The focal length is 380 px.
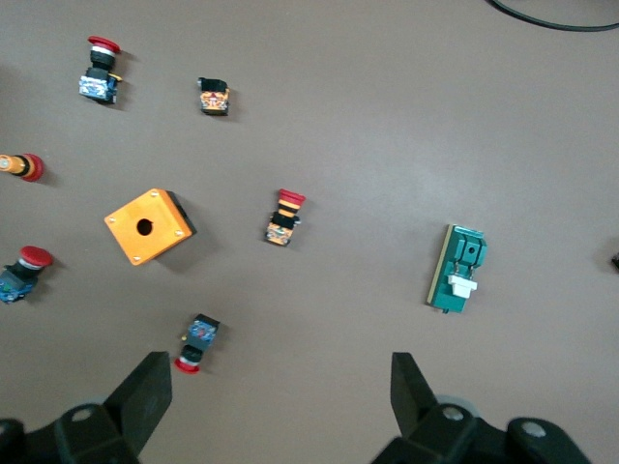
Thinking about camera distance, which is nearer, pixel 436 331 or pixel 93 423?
pixel 93 423

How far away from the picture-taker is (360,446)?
1.850ft

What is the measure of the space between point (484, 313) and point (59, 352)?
627 mm

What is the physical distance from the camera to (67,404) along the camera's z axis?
549 millimetres

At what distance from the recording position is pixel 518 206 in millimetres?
544

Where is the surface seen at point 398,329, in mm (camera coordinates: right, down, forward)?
(128, 137, 553)

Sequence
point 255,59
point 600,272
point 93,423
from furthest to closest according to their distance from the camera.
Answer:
point 600,272
point 255,59
point 93,423

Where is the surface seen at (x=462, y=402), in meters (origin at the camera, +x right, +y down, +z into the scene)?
(0.228, 0.251, 0.563)

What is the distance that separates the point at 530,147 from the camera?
538 millimetres

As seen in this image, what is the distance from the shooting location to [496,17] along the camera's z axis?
1.719 feet

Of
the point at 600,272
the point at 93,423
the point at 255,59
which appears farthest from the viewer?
the point at 600,272

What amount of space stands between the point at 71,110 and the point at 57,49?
0.083 metres

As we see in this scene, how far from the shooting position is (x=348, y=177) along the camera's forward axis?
21.07 inches

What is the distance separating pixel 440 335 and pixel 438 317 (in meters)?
0.028

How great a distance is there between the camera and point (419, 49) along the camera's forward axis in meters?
0.524

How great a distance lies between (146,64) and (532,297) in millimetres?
649

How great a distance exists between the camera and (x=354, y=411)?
1.837 ft

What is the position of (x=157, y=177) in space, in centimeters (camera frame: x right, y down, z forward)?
(-21.9, -8.4, 52.8)

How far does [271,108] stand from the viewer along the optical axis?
52.5cm

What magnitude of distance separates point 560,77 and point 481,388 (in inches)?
18.45

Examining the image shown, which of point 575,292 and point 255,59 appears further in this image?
point 575,292

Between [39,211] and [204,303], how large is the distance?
0.267m

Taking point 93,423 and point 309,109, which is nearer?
point 93,423
